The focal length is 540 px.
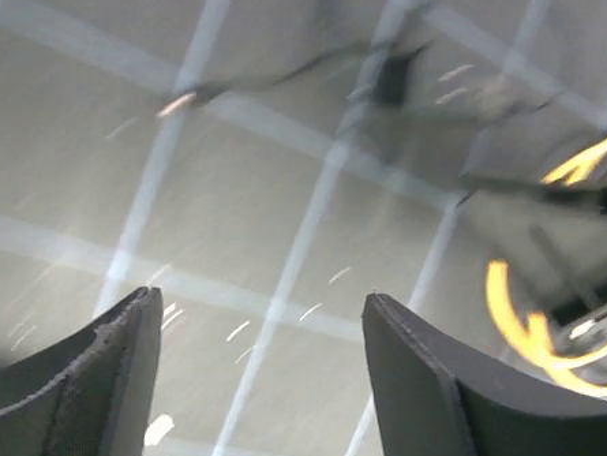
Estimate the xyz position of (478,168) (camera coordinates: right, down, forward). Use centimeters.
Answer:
(12.5, -4.2, 39.2)

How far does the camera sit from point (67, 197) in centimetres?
28.2

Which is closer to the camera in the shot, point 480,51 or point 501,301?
point 480,51

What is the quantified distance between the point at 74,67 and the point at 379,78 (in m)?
0.182

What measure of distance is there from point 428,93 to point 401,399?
287 millimetres

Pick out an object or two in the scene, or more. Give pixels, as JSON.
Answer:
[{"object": "thin black wire", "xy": [303, 66]}, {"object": "orange cable", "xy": [535, 342]}]

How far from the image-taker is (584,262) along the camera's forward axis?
0.266 metres

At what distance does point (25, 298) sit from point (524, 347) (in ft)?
1.227

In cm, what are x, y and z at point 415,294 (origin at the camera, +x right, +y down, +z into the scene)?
(8.0, 4.8, 39.2)

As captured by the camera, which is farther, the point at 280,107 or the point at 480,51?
the point at 480,51

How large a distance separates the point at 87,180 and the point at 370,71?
0.600 feet

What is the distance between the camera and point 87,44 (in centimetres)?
27.2

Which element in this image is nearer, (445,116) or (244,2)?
(244,2)

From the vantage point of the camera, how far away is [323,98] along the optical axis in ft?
1.088

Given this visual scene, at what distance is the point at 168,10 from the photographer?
0.284m

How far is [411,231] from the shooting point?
379mm

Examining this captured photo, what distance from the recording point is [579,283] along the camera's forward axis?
266mm

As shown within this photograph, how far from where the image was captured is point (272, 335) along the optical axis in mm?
351
